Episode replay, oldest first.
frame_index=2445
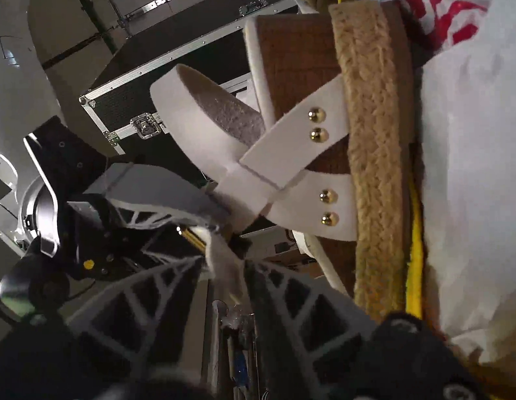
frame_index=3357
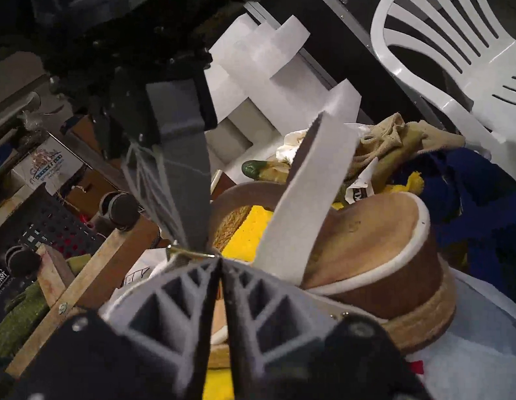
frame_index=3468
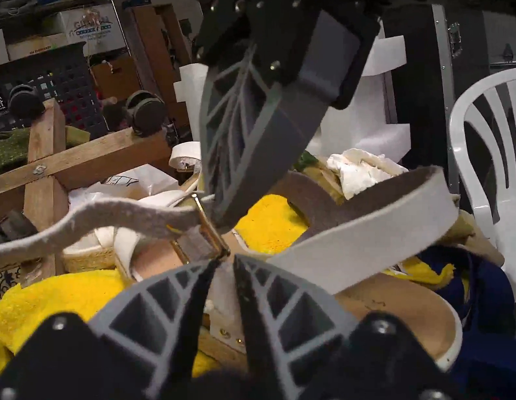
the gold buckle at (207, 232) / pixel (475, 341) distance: 17.5 cm
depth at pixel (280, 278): 10.6 cm
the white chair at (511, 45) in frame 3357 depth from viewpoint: 88.4 cm
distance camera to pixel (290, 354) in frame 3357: 6.9 cm
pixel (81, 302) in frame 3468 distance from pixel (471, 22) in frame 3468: 153.1 cm
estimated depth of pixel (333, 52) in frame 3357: 107.3 cm
